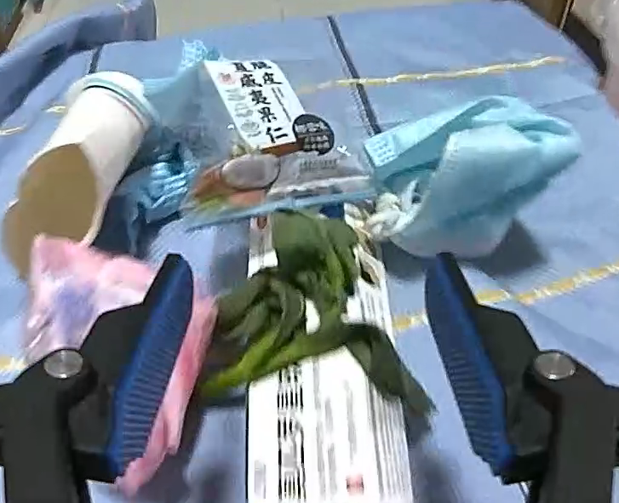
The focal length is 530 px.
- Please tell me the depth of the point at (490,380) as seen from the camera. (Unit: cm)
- 8.1cm.
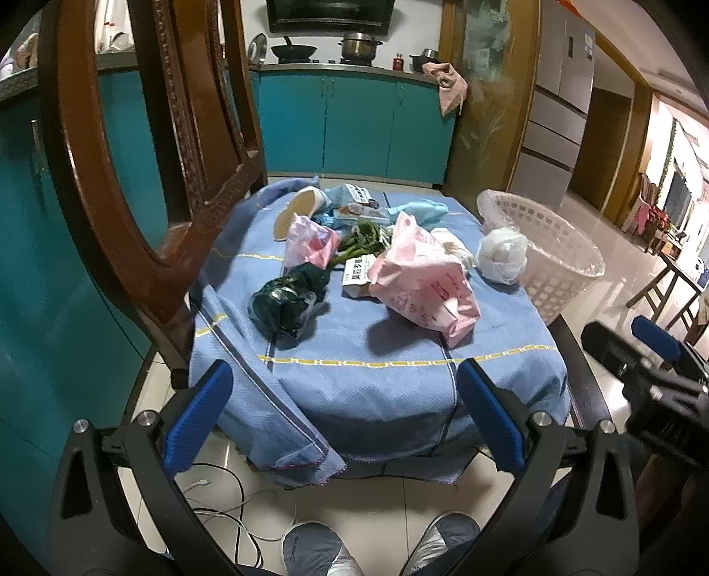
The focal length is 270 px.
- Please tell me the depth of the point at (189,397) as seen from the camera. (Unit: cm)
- 7.7cm.
